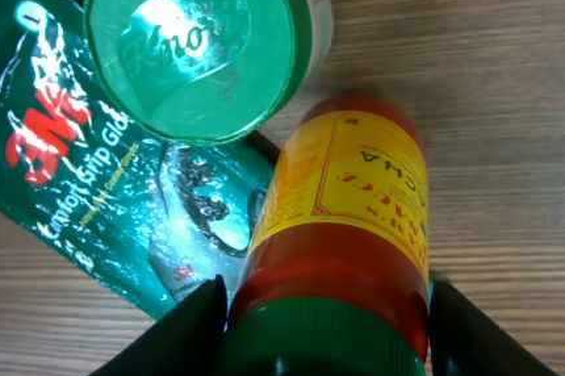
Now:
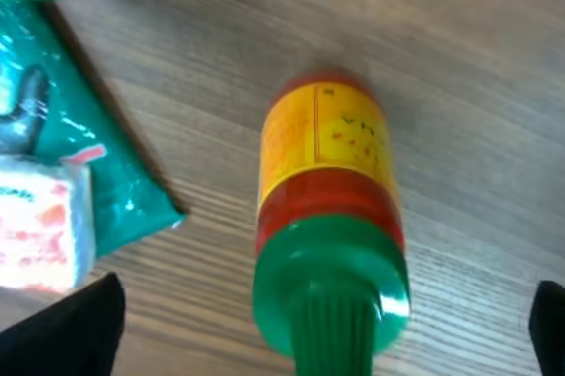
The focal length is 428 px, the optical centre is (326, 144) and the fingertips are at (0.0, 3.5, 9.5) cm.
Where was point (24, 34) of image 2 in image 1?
[234, 167]
